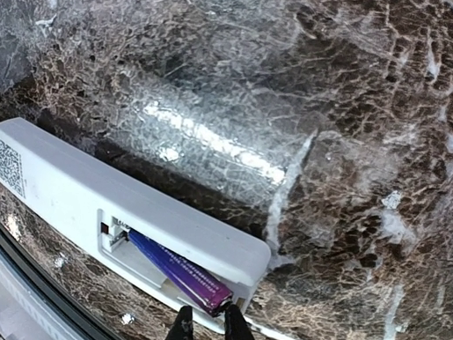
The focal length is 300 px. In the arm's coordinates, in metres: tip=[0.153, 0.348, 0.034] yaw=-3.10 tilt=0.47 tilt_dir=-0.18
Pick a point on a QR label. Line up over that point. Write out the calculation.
QR label: at (10, 166)
Where the gripper would land: (211, 314)
Error right in the picture: about -0.113 m
Error up in the picture: about 0.038 m
Picture right, in the arm's axes = (cos(yaw), sin(yaw)) = (cos(-3.10), sin(-3.10)) = (-0.999, -0.042)
Picture up, in the arm's axes = (-sin(yaw), cos(yaw)) = (0.042, -0.999)
Move = error right * picture right + error up * picture up = -0.113 * (-0.999, -0.042) + 0.038 * (0.042, -0.999) = (0.114, -0.033) m
Target = tip + move = (0.153, 0.348) + (0.114, -0.033) = (0.267, 0.315) m
Length of the move = sqrt(0.114^2 + (-0.033)^2) = 0.119 m
Already lined up (within 0.02 m)? 0.119 >= 0.02, so no
